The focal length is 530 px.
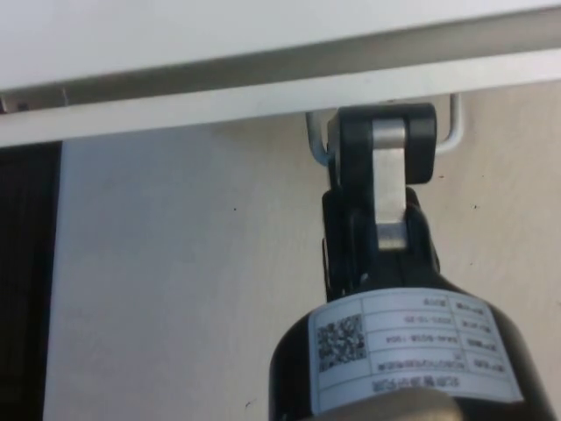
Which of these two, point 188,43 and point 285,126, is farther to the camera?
point 285,126

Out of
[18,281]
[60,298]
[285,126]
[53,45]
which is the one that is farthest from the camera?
[18,281]

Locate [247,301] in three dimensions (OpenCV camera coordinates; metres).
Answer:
(-0.037, 0.087, 0.568)

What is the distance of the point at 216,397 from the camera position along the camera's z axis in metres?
0.594

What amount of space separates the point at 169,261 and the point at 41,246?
92.1cm

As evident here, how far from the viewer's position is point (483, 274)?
1.838ft

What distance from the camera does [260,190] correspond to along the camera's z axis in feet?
1.776

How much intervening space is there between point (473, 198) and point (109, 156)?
36.9 centimetres

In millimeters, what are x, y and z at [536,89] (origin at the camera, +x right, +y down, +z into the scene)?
(244, -125, 516)

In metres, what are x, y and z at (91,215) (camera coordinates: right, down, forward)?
(-0.195, -0.005, 0.548)

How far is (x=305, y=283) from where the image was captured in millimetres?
564

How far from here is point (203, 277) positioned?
0.562 meters

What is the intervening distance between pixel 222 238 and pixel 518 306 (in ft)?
1.052

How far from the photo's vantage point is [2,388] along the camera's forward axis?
1.447 metres

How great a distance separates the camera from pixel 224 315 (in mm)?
572

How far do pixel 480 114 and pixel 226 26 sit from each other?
0.408 m

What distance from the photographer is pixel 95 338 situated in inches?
22.76

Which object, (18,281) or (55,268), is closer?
(55,268)

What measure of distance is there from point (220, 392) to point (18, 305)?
0.996 meters

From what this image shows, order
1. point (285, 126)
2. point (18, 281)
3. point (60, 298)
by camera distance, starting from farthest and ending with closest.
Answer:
point (18, 281) > point (60, 298) > point (285, 126)

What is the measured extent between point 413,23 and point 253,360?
0.467 metres

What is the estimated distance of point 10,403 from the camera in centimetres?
145.6

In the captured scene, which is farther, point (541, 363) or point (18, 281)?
point (18, 281)
